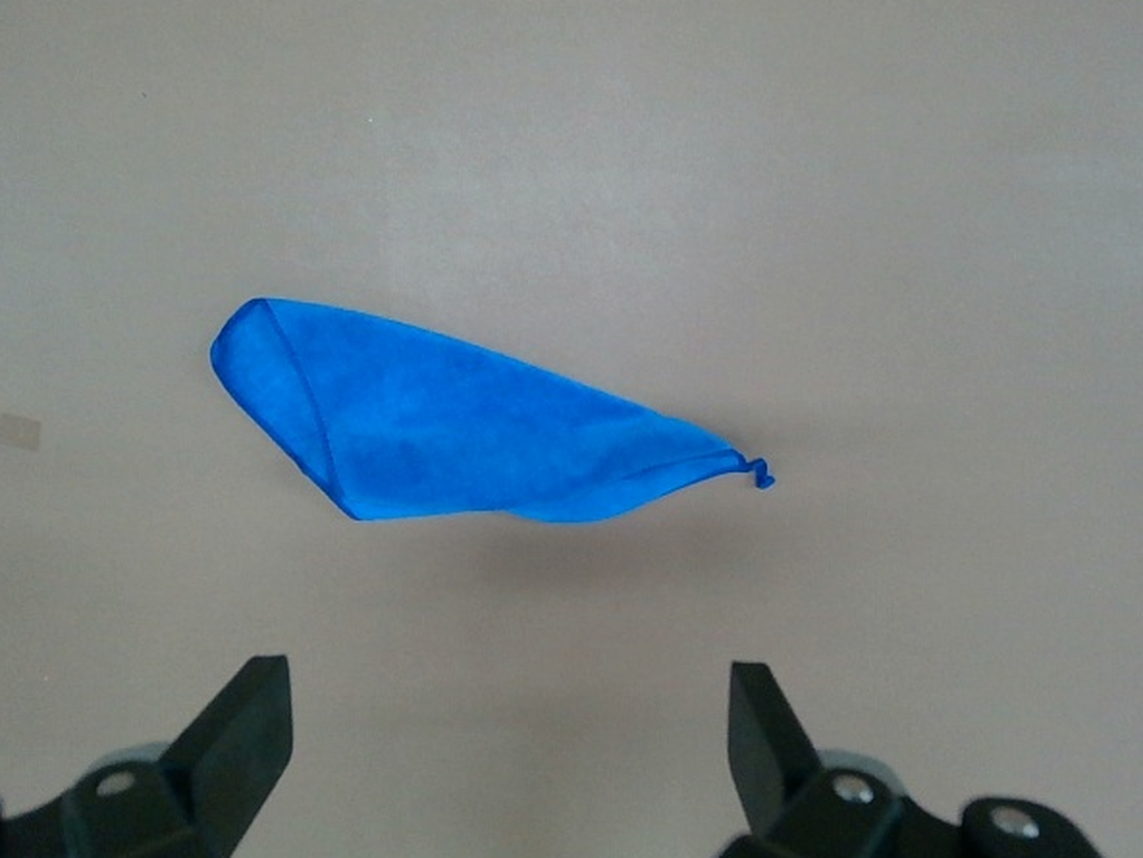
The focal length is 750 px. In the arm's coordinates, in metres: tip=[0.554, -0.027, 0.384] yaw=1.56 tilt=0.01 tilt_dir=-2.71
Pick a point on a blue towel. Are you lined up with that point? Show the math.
Blue towel: at (409, 421)
Spot straight below the gripper: (547, 431)
Gap right in the picture ≈ -0.099 m
Gap up in the picture ≈ 0.009 m
Picture right, in the arm's axes = (cos(yaw), sin(yaw)) = (cos(1.56), sin(1.56)) = (0.011, 1.000)
Picture up, in the arm's axes = (-sin(yaw), cos(yaw)) = (-1.000, 0.011)
Move = gap right × picture right + gap up × picture up = -0.099 × (0.011, 1.000) + 0.009 × (-1.000, 0.011) = (-0.010, -0.099) m
Goal = tip + move = (0.554, -0.027) + (-0.010, -0.099) = (0.544, -0.126) m
Length of the move = √((-0.010)² + (-0.099)²) = 0.100 m
Lined up (within 0.02 m)? 0.100 ≥ 0.02, so no
